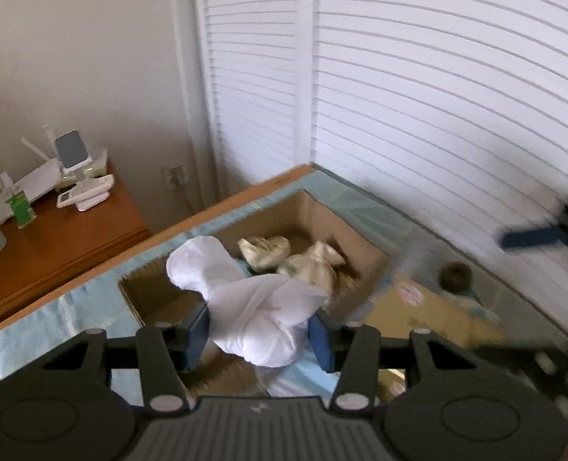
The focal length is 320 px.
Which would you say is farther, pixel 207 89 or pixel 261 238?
pixel 207 89

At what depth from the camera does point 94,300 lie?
327 millimetres

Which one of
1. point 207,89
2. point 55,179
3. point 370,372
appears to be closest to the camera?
point 370,372

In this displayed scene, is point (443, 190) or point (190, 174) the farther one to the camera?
point (190, 174)

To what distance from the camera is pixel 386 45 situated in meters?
0.356

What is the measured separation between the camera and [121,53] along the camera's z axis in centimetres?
66.0

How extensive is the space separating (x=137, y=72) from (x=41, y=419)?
89.9 cm

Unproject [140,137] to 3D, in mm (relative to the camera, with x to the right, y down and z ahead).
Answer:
(-418, -277, 831)

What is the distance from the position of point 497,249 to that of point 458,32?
27.9 cm

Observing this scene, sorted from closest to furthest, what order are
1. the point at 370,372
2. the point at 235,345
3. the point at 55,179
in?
1. the point at 370,372
2. the point at 235,345
3. the point at 55,179

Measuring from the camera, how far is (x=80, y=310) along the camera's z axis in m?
0.315

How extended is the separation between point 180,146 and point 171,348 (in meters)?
0.943

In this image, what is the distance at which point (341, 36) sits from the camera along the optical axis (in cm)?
40.1

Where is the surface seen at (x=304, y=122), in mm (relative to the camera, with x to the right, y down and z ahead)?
(40, -195, 547)

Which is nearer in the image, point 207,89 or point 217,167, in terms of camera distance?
point 207,89

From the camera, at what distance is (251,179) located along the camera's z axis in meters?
0.883

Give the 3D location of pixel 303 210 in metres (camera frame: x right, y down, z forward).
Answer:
(0.023, -0.025, 0.383)

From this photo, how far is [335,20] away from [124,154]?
69.9 cm

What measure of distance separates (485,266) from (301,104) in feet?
1.318

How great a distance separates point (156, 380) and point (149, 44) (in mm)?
900

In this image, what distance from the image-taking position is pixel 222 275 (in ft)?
0.514

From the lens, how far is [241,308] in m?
0.137

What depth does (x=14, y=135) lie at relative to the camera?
55.5 cm
